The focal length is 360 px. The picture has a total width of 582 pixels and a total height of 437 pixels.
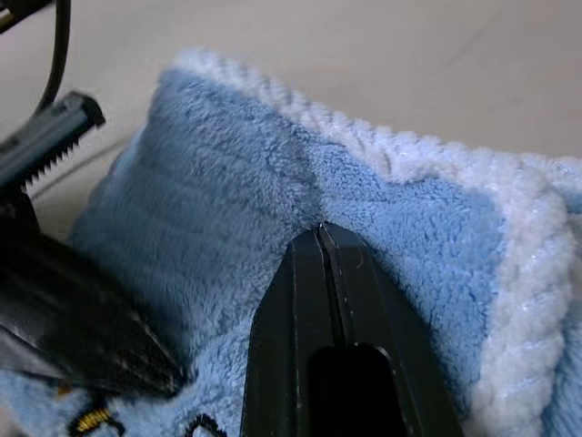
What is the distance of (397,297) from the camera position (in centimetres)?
6.4

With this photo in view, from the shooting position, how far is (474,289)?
72 millimetres

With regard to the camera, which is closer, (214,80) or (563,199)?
(563,199)

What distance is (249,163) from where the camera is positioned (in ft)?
0.330

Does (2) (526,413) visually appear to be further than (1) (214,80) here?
No

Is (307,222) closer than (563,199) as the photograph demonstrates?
No

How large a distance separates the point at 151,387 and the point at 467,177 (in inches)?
3.40

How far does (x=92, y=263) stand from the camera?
0.091 metres

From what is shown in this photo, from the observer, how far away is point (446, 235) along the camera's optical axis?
0.260 feet

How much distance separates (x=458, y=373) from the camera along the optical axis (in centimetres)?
6.8

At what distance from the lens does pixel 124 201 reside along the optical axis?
0.103m

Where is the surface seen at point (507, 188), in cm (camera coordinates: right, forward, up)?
(4.6, 7.5, 0.6)

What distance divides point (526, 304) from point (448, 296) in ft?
0.044

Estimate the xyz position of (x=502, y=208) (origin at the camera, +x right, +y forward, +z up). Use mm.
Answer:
(45, 75, 2)

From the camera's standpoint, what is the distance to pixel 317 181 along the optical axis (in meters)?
0.100

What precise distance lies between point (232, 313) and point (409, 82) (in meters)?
0.106

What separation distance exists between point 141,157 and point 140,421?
69mm

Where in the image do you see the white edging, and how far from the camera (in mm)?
[454,165], 83 mm
